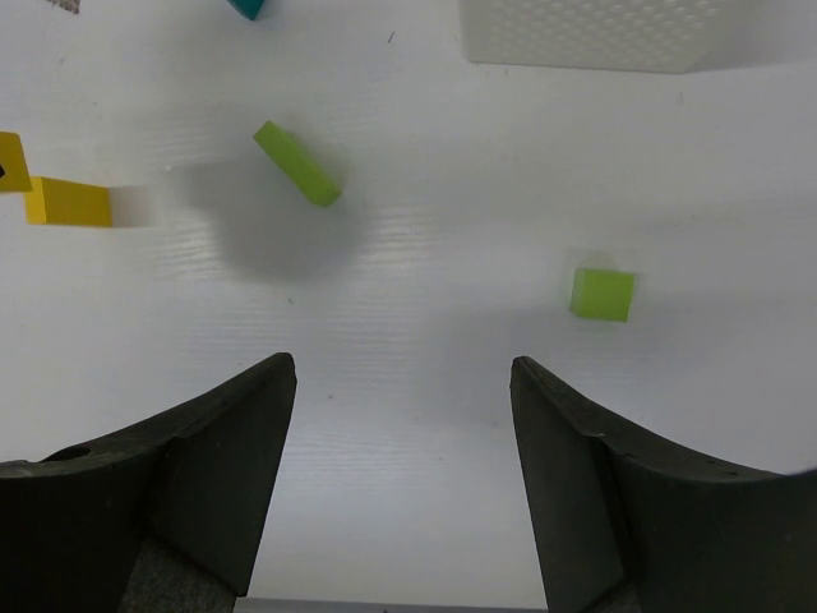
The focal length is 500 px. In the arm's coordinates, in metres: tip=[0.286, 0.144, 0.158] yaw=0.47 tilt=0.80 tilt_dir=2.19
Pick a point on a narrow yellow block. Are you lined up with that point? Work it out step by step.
Narrow yellow block: pixel (64, 203)
Where the gripper would land if lowered vertically: (447, 315)
Error right in the picture ≈ -0.206 m
Error up in the picture ≈ 0.062 m
Picture right, in the arm's axes = (cos(yaw), sin(yaw)) = (cos(0.47), sin(0.47)) = (0.892, 0.453)
Picture up, in the arm's axes = (-sin(yaw), cos(yaw)) = (-0.453, 0.892)
Move = error right × picture right + error up × picture up = -0.206 × (0.892, 0.453) + 0.062 × (-0.453, 0.892) = (-0.212, -0.038) m
New position = tip + move = (0.286, 0.144) + (-0.212, -0.038) = (0.074, 0.106) m
Length of the move = √((-0.212)² + (-0.038)²) = 0.215 m
Lined up (within 0.02 m)? 0.215 ≥ 0.02, so no
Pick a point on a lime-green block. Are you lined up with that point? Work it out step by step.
Lime-green block: pixel (276, 141)
Where the gripper would land if lowered vertically: (447, 315)
Error right in the picture ≈ -0.091 m
Error up in the picture ≈ 0.095 m
Picture right, in the arm's axes = (cos(yaw), sin(yaw)) = (cos(0.47), sin(0.47)) = (0.892, 0.453)
Picture up, in the arm's axes = (-sin(yaw), cos(yaw)) = (-0.453, 0.892)
Move = error right × picture right + error up × picture up = -0.091 × (0.892, 0.453) + 0.095 × (-0.453, 0.892) = (-0.124, 0.044) m
New position = tip + move = (0.286, 0.144) + (-0.124, 0.044) = (0.162, 0.188) m
Length of the move = √((-0.124)² + 0.044²) = 0.132 m
Lined up (within 0.02 m)? 0.132 ≥ 0.02, so no
